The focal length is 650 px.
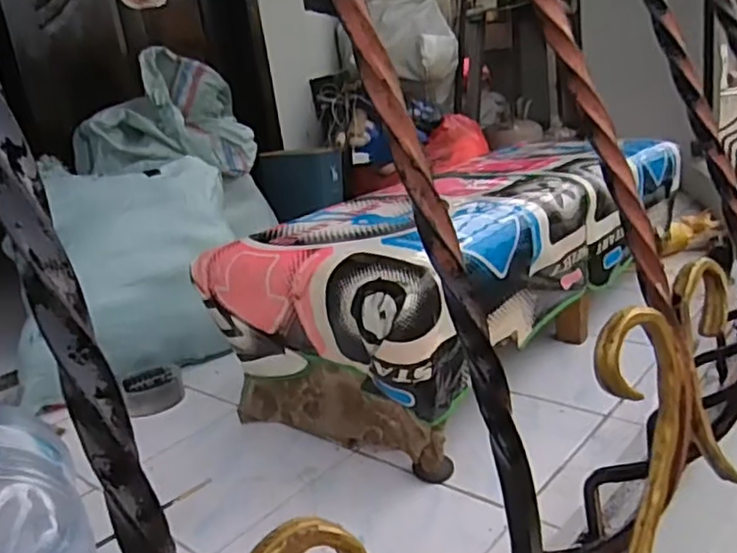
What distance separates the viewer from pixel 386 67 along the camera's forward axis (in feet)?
0.802

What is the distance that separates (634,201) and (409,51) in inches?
91.68

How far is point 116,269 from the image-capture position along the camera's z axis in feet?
4.346

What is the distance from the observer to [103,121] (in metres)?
1.745

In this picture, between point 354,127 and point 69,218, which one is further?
point 354,127

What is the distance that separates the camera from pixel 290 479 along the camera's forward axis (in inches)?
39.47

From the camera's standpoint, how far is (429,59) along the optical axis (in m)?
2.521

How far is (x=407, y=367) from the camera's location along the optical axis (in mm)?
866

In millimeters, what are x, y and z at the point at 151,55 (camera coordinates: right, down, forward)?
(-625, -636, 1873)

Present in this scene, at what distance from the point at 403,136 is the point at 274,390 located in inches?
37.63

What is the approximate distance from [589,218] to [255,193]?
1079mm

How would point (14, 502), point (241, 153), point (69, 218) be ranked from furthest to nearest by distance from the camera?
1. point (241, 153)
2. point (69, 218)
3. point (14, 502)

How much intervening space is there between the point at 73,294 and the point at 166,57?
1923 millimetres

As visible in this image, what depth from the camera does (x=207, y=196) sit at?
152.5 cm

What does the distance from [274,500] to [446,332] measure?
35.1 centimetres

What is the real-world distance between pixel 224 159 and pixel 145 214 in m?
0.553

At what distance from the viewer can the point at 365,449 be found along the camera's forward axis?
3.490 feet

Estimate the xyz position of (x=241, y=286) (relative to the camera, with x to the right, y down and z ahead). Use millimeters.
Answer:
(-203, 16, 1033)

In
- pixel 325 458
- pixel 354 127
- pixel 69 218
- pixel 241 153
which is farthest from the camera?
pixel 354 127

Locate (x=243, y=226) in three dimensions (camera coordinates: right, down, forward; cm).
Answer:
(-38.2, -15.4, 198.9)

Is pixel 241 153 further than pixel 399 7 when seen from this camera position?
No

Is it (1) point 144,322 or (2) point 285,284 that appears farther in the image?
(1) point 144,322

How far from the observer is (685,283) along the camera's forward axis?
1.114 ft
